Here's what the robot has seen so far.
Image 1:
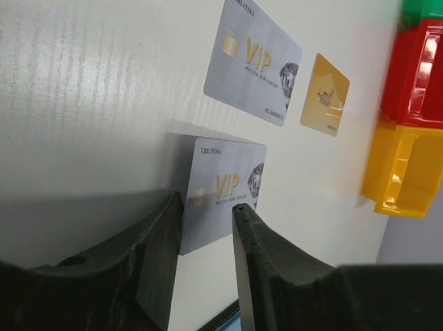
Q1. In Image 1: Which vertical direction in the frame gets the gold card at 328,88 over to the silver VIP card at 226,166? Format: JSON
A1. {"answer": "down"}

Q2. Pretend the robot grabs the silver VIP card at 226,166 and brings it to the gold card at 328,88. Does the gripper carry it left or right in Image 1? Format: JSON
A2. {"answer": "right"}

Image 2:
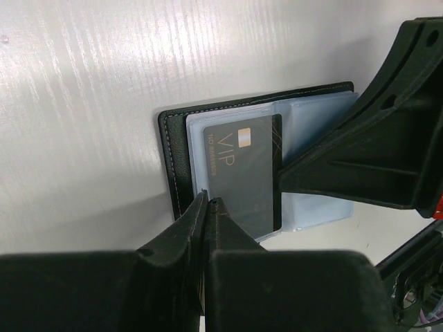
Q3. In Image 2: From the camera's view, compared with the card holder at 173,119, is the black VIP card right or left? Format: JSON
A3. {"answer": "right"}

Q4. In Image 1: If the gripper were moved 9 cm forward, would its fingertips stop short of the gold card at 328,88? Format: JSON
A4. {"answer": true}

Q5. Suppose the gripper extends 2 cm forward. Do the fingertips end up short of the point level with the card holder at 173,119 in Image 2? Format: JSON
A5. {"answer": true}

